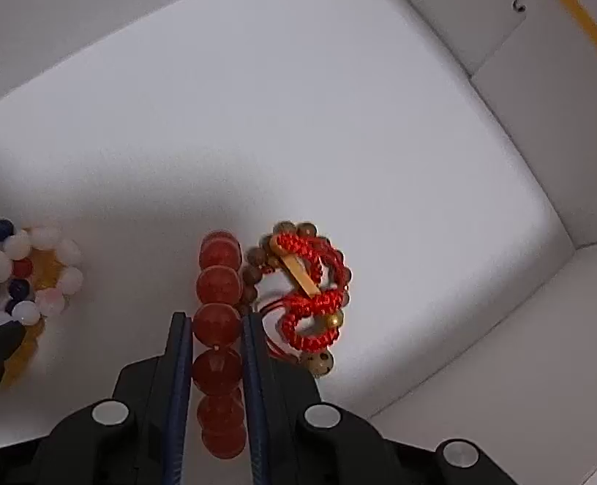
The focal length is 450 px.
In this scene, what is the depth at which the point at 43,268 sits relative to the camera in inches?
6.61

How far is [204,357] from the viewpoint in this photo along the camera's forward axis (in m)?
0.116

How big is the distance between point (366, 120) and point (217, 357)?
0.137 m

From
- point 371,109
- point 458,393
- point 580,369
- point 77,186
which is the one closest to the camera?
point 580,369

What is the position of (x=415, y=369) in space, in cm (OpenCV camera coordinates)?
(5.3, 5.6, 19.1)

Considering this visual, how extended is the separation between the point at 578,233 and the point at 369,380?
0.132 m

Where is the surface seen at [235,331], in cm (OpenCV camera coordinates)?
(-1.7, 2.4, 12.1)

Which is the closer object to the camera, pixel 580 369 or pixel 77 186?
pixel 580 369

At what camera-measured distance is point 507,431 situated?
0.117 m

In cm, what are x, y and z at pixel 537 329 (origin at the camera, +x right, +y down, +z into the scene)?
(10.1, 3.7, 16.8)

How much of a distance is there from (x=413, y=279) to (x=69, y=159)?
16.6cm

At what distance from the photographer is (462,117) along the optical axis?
213 mm

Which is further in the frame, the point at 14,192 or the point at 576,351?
the point at 14,192

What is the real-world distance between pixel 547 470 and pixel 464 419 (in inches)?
2.01

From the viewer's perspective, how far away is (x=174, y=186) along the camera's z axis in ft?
0.626

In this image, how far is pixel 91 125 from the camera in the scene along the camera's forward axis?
0.191m

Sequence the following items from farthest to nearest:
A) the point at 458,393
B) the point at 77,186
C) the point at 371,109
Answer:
1. the point at 371,109
2. the point at 77,186
3. the point at 458,393

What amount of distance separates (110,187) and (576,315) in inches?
8.07

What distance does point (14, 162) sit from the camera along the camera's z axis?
0.183 meters

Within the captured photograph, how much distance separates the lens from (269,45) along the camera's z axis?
207 mm

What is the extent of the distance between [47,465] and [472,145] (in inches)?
8.50

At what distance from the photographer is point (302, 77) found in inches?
8.13

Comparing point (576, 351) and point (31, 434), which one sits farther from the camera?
point (31, 434)
